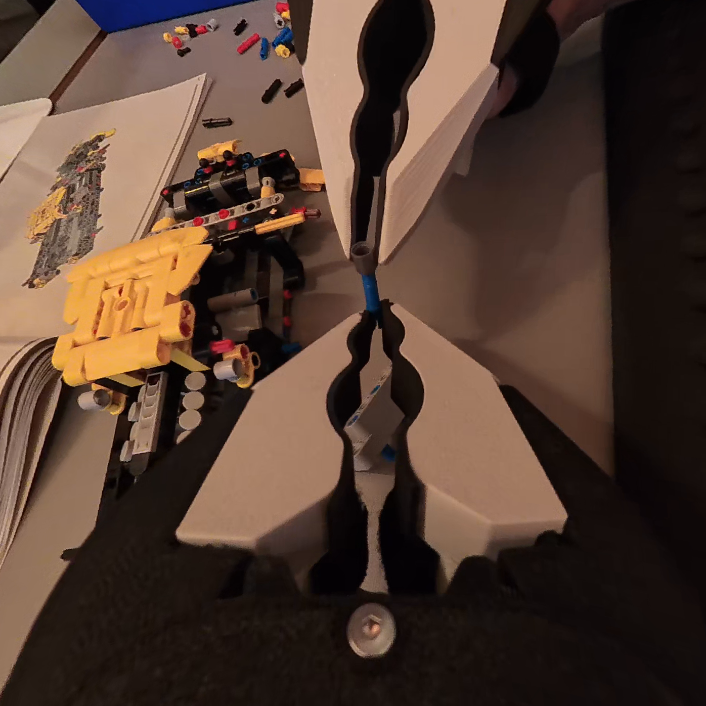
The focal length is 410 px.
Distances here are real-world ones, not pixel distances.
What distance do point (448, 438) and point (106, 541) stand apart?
0.060m

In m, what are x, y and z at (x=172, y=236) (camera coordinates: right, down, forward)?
(-0.071, -0.047, 0.168)

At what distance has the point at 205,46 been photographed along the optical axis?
1.269 ft

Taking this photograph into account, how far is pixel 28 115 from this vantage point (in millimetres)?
432

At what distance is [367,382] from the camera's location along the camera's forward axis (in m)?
0.187

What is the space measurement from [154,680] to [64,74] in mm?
608

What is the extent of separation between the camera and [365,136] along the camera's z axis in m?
0.132

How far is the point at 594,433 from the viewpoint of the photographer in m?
0.146

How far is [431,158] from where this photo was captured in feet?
0.392

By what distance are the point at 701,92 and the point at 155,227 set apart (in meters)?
0.287

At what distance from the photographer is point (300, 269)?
8.61 inches

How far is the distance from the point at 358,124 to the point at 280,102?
0.222m

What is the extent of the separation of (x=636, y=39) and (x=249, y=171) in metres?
0.218

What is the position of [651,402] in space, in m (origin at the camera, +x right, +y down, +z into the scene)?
(0.101, 0.017, 0.131)

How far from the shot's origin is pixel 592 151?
198mm

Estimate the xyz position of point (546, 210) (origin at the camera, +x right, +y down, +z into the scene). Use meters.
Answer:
(0.096, -0.070, 0.193)

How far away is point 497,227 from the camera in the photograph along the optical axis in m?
0.198

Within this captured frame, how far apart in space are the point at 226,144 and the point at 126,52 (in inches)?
12.14
